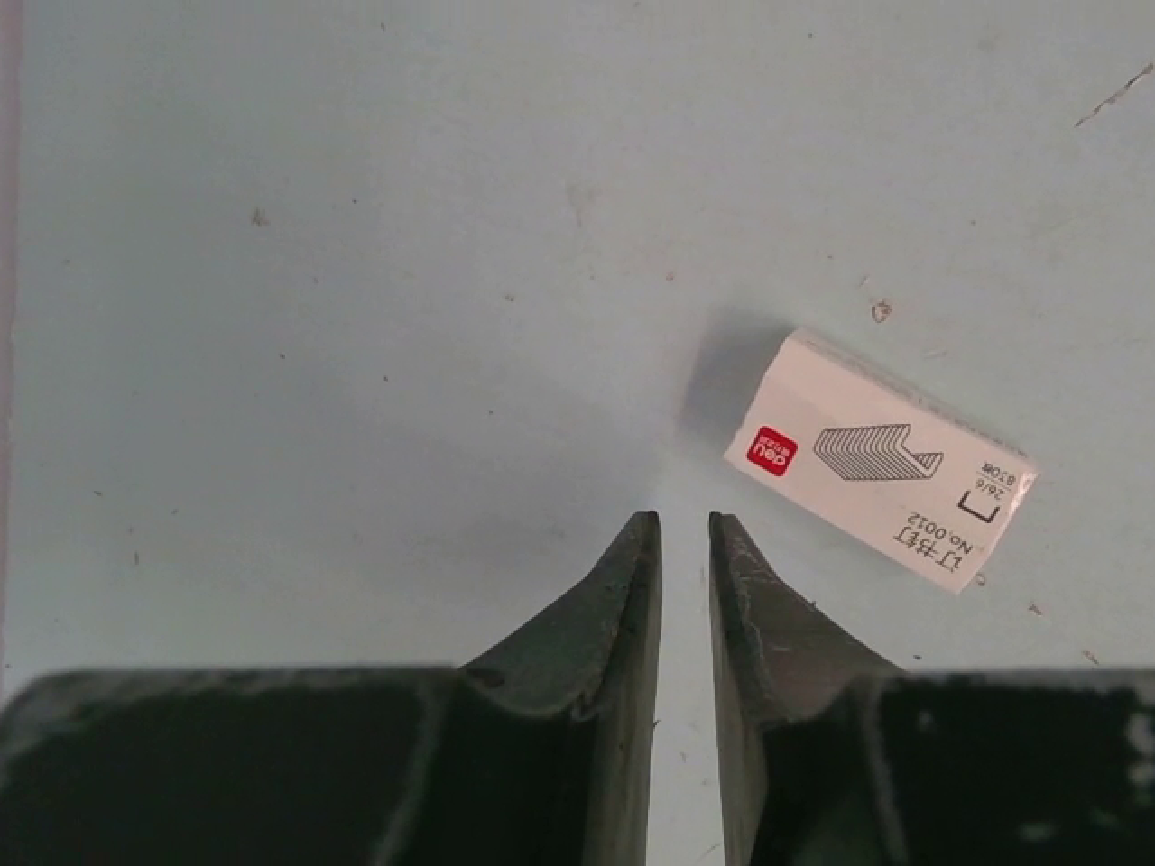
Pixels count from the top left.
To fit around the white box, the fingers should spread 3cm.
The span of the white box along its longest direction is 5cm.
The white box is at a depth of 15cm.
